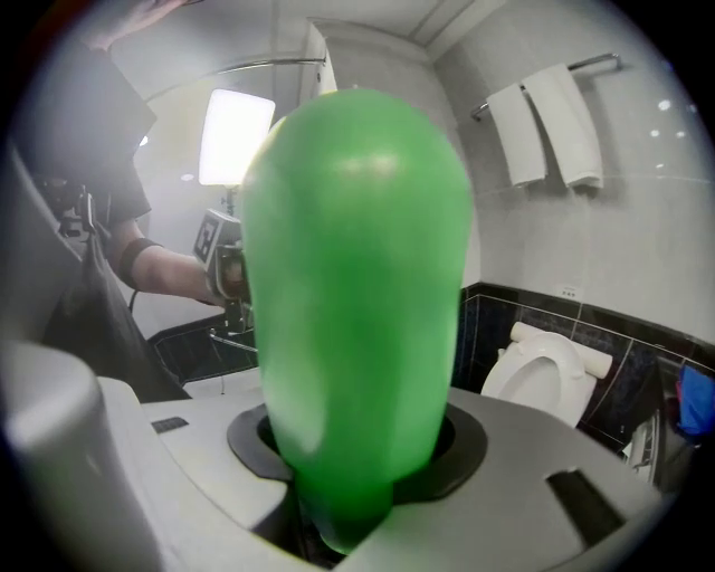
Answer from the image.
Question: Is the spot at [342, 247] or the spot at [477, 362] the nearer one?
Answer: the spot at [342, 247]

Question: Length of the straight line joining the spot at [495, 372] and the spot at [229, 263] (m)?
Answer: 0.767 m

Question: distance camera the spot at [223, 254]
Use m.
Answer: 0.155 m

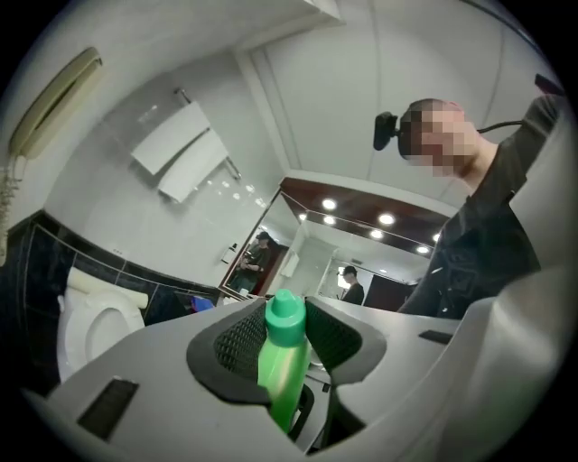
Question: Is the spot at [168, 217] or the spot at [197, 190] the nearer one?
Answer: the spot at [168, 217]

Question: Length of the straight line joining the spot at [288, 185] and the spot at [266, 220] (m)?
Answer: 0.398 m

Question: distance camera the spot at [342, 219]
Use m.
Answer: 1.268 m

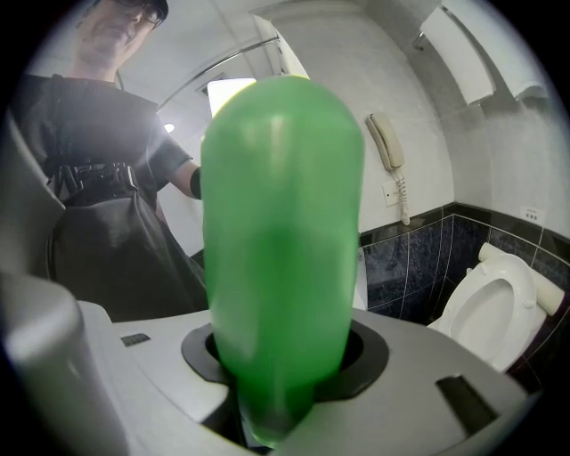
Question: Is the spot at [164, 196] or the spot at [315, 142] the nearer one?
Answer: the spot at [315, 142]

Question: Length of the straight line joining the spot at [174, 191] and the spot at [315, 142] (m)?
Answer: 1.886 m

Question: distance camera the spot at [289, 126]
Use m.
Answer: 0.038 m

